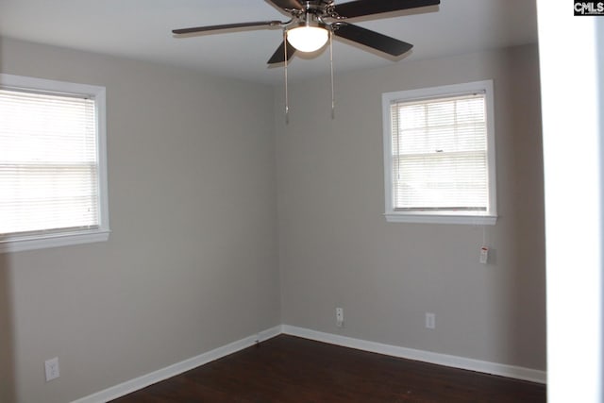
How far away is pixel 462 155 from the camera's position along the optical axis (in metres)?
3.80

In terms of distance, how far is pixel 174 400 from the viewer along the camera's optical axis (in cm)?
342

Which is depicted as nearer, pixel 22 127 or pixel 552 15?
pixel 552 15

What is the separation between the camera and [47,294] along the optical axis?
313 centimetres

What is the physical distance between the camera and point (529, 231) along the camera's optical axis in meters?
3.53

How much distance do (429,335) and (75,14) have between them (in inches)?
134

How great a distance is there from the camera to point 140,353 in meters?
3.68

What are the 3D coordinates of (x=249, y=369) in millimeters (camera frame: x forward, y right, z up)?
(3990, -430, -1380)

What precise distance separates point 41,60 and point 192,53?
3.19ft

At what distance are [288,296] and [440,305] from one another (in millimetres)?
1559

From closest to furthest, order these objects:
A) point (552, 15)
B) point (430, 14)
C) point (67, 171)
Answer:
point (552, 15)
point (430, 14)
point (67, 171)

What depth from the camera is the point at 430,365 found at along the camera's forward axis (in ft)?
12.9

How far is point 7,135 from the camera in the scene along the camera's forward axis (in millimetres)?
2982

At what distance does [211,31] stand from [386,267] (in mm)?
2680

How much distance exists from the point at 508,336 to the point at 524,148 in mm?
1406

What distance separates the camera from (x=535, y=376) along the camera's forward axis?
3.54m

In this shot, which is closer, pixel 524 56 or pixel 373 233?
pixel 524 56

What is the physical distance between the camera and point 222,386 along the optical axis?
365cm

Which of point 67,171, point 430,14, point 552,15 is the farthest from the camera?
point 67,171

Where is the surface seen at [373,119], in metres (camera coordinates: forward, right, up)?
(4.20, 0.62, 0.71)

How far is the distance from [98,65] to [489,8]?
101 inches

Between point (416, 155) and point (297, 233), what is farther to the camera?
point (297, 233)

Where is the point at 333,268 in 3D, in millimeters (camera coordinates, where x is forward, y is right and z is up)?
(4520, 294, -624)
